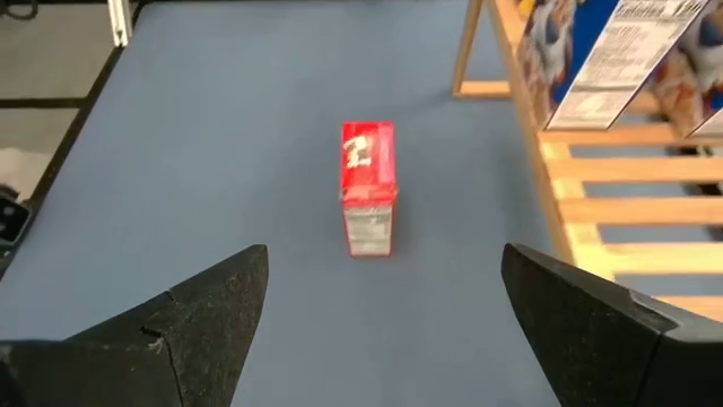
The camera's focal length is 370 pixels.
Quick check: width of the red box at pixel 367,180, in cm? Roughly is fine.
4 cm
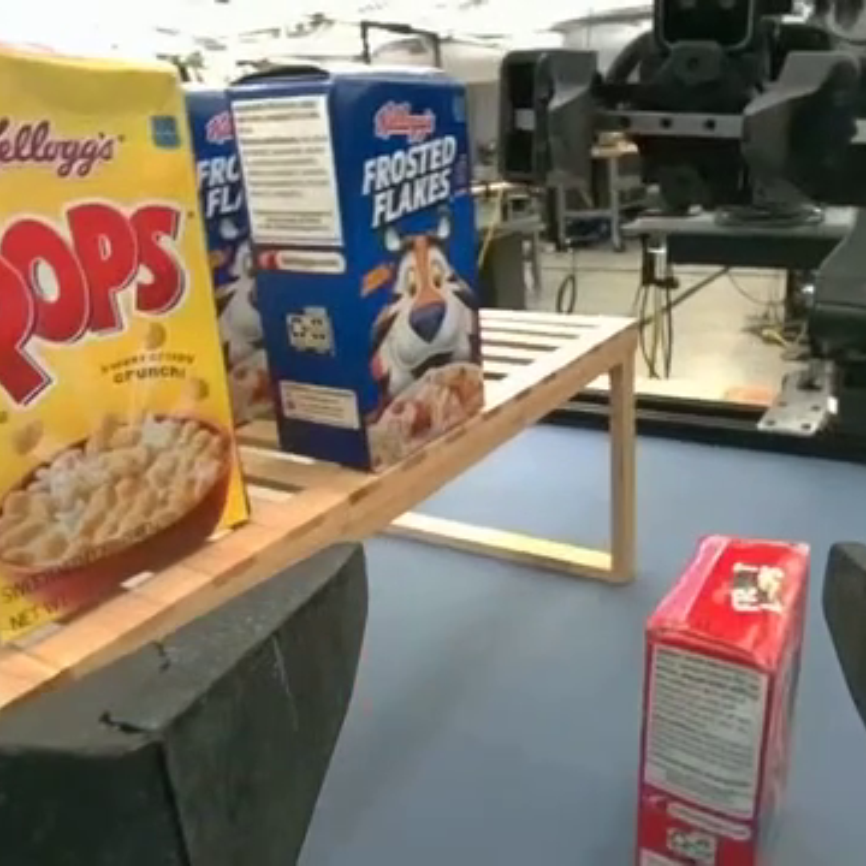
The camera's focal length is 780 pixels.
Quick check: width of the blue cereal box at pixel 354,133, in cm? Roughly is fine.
8 cm
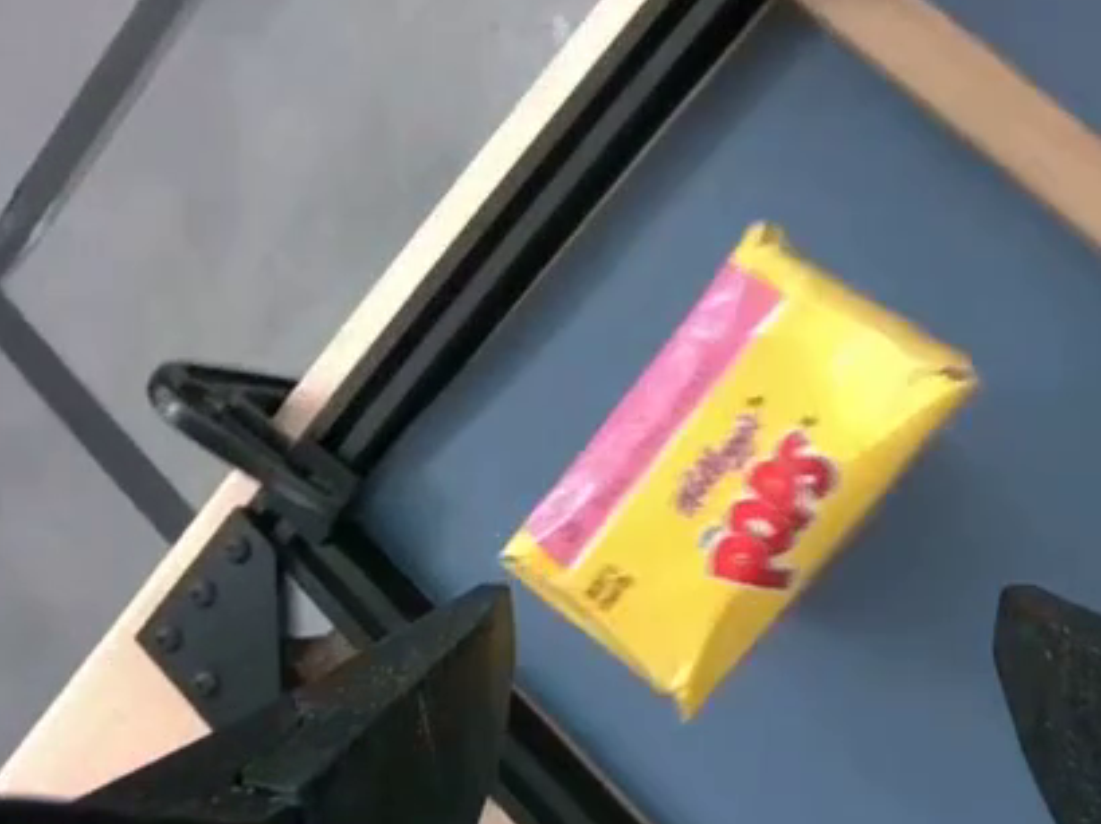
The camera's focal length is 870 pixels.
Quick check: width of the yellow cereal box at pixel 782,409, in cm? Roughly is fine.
4 cm
